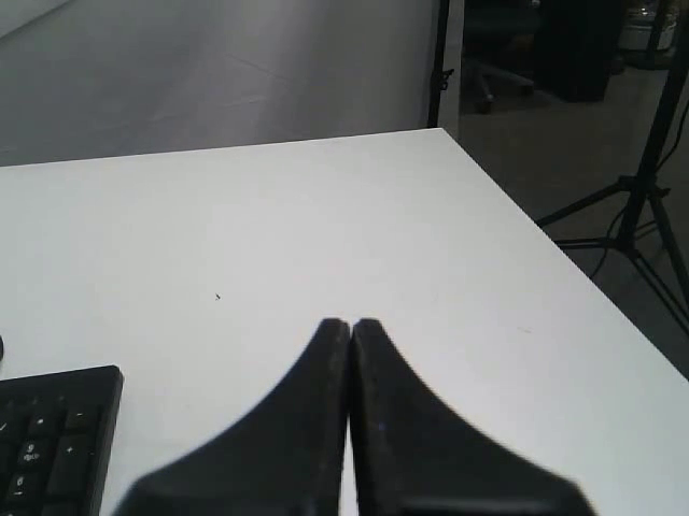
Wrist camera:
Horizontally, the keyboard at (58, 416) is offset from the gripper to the left.
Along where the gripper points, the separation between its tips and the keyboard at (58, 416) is 5.9 in.
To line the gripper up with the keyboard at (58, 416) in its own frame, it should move 6.3 in left and 5.0 in down.
